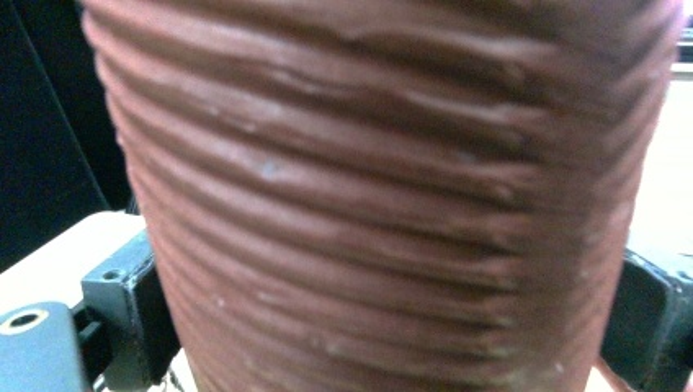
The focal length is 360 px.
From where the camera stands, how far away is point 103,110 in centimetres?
117.0

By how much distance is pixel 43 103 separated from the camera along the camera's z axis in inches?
39.11

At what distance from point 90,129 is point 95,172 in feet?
0.46

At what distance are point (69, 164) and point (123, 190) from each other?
0.720 ft

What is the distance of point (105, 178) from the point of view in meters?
1.21

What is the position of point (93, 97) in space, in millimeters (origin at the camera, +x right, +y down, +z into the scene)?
(-809, -317, 1134)

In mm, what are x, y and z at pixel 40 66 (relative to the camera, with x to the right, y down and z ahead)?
(-848, -360, 981)

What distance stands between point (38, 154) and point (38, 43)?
0.30 m

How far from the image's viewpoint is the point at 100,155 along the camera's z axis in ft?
3.86

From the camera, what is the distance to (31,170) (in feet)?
3.23

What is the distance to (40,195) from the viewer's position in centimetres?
101.0

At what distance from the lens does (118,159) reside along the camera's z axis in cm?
124.4

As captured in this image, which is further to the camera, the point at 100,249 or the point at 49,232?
the point at 49,232

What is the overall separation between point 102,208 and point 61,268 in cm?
90.4

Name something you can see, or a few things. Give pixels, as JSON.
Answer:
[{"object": "cup wall", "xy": [384, 164]}]

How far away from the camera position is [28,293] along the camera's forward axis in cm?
40.0
